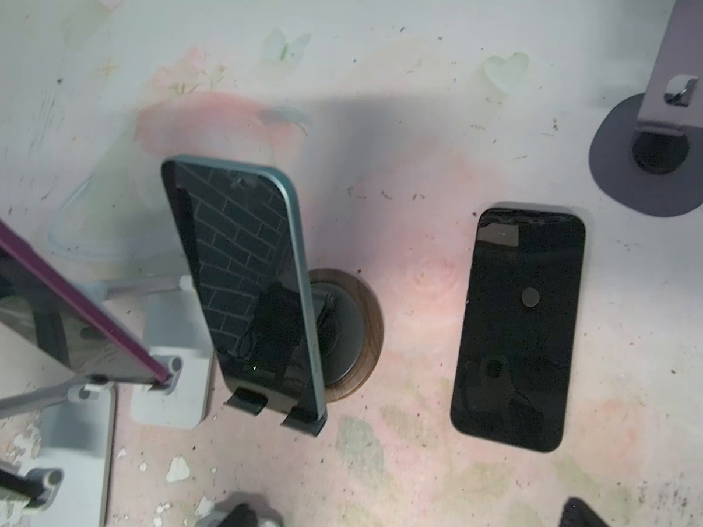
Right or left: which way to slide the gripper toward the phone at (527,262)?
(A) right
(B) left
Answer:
(A) right
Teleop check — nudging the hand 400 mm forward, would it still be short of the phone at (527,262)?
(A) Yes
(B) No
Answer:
(B) No
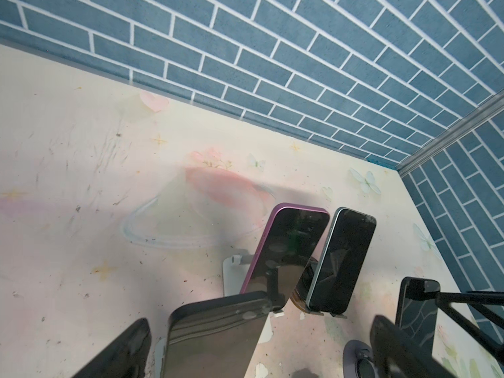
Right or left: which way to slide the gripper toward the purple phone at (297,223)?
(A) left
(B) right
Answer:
(B) right
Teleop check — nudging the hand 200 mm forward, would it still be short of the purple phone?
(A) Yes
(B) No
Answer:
(B) No
